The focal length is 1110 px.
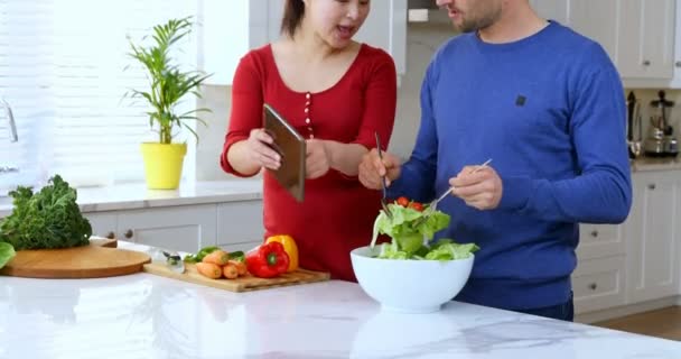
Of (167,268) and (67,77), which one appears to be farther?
(67,77)

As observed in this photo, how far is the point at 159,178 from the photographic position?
14.3 feet

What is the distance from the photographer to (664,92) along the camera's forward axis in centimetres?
698

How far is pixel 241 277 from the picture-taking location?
2.45m

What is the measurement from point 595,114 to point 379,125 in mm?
586

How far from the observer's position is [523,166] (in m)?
2.39

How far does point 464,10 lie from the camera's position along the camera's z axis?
7.93 feet

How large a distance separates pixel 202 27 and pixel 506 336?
10.1ft

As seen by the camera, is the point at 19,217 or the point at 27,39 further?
the point at 27,39

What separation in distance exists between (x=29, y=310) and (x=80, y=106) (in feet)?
8.19

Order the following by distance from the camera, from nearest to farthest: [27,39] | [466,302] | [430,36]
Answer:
[466,302] → [27,39] → [430,36]

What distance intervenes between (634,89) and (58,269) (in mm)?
4993

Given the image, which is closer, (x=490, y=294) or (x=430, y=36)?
(x=490, y=294)

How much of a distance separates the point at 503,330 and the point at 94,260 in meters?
1.03

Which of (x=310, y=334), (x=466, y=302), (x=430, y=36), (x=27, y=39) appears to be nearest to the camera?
(x=310, y=334)

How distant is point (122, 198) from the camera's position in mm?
4027

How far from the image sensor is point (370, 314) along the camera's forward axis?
2.13m

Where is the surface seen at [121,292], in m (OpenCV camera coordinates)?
(-0.46, 0.24, 2.35)

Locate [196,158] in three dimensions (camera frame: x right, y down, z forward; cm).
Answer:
(-62, -9, 479)

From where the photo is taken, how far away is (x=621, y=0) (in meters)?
6.20

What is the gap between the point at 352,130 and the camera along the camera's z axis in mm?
2734

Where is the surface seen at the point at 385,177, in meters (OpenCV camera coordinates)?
(0.10, 0.00, 2.47)

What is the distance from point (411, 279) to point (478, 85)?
57 centimetres
